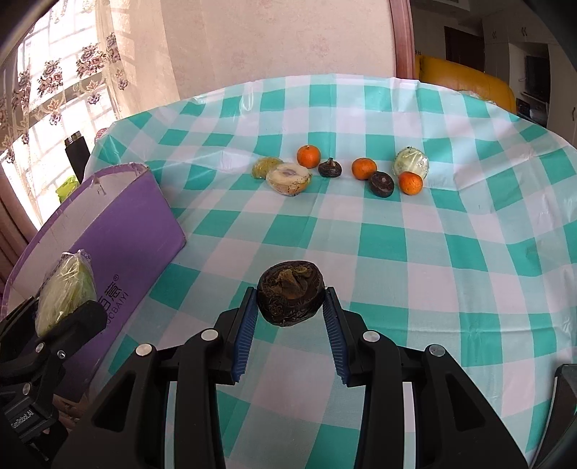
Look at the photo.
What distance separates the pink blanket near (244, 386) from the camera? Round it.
No pink blanket in view
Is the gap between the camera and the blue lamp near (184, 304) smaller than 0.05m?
Can't see any blue lamp
